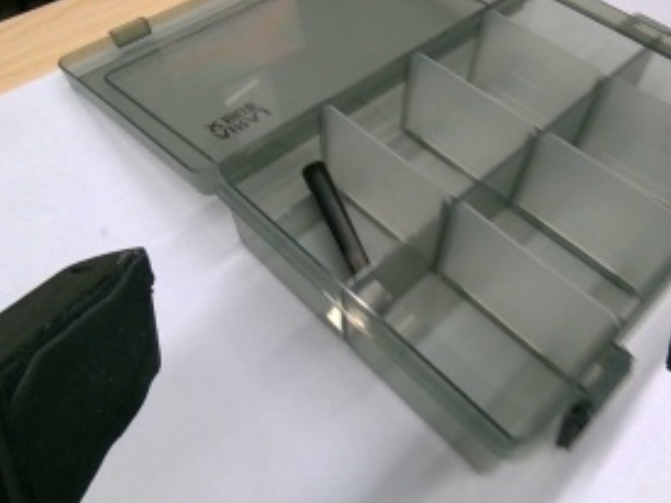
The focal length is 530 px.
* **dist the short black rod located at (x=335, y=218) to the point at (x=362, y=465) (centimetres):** 8.9
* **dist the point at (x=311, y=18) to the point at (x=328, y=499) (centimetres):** 24.2
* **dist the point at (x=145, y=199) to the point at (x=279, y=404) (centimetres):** 10.8
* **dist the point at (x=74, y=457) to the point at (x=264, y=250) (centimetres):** 12.8
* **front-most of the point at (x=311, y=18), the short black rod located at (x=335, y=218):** short black rod located at (x=335, y=218)
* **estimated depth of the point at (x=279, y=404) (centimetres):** 17.4
